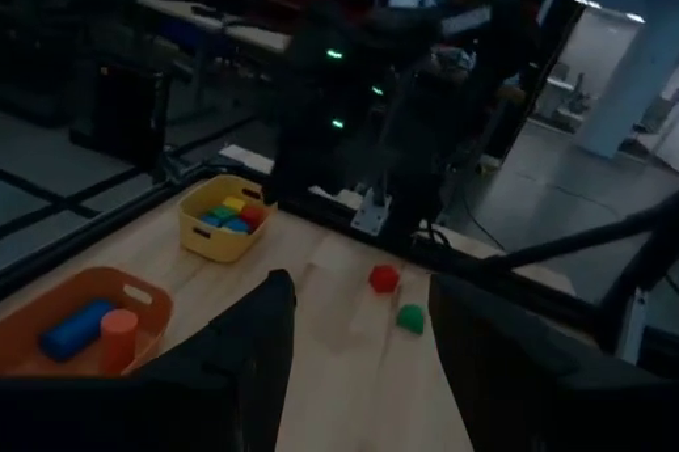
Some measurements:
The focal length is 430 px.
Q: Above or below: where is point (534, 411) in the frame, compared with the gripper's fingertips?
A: below
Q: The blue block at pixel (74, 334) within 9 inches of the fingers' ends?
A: no
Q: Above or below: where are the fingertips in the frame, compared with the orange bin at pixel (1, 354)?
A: above
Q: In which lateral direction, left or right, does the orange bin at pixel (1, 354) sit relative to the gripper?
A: left
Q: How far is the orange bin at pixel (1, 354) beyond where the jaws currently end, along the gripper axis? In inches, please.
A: 7.7 inches
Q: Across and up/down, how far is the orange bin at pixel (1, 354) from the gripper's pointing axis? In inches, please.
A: 11.3 inches left and 6.7 inches down
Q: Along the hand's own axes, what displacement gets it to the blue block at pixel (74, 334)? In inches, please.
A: 9.7 inches left, 6.9 inches down and 9.1 inches forward
